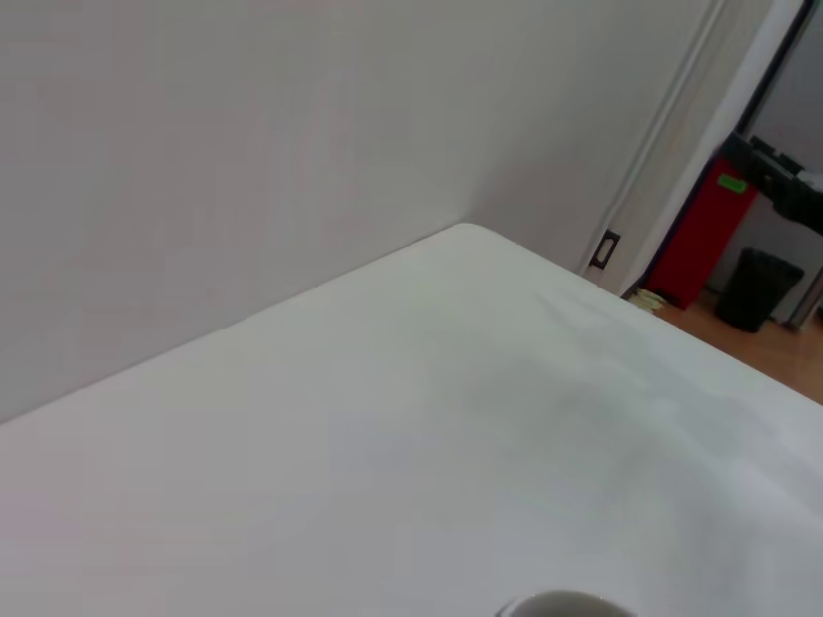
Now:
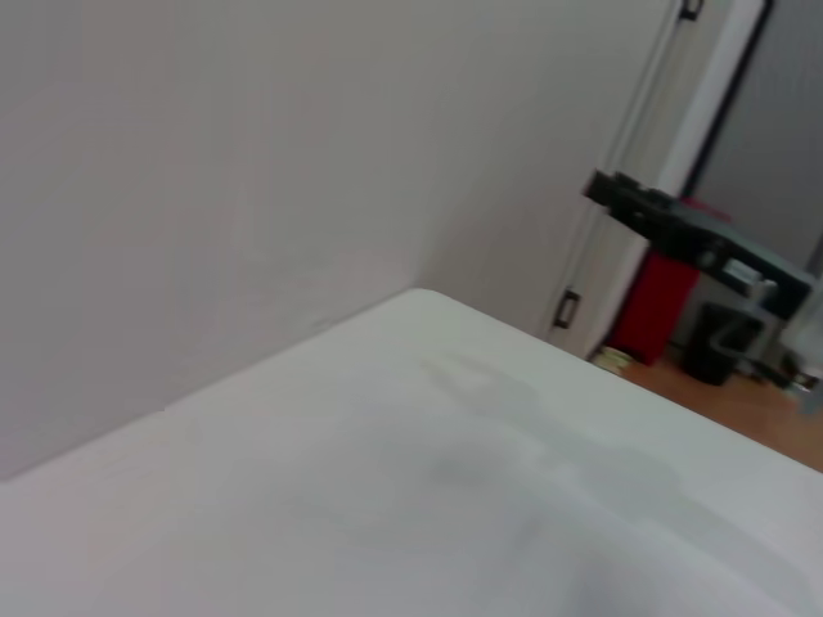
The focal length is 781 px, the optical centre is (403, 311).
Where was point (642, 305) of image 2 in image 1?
[681, 248]
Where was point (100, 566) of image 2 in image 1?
[176, 473]
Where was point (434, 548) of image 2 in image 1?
[482, 475]
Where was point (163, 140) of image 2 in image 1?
[242, 69]
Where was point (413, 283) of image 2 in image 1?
[461, 218]
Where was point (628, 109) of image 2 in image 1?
[687, 46]
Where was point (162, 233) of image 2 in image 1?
[236, 161]
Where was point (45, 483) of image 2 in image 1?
[122, 395]
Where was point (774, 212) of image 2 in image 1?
out of view
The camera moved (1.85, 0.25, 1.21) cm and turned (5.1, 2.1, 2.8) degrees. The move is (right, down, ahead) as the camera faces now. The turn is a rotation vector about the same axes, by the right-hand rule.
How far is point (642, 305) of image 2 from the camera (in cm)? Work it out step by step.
Match in image 1: (681, 248)
Lens distortion: small
With the camera's turn undone = (681, 248) rotated by (-5.1, -2.1, -2.8) degrees = (646, 305)
Shift in x = 646 - 642 = 4 px, too small to triangulate
Depth by eye ≈ 256.2 cm
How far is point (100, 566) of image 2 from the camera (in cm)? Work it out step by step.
Match in image 1: (176, 473)
Lens distortion: small
With the camera's turn undone = (176, 473) rotated by (-5.1, -2.1, -2.8) degrees = (149, 562)
Shift in x = 149 - 100 = 49 px
Pixels from centre = 149 - 403 = -254 px
Depth = (focal length * move right - pixels from centre * move ahead) / shift = (781 * 1.85 - (-254) * 1.21) / 49 = (1444.85 - (-307.34)) / 49 = 1752.19 / 49 = 35.8 cm
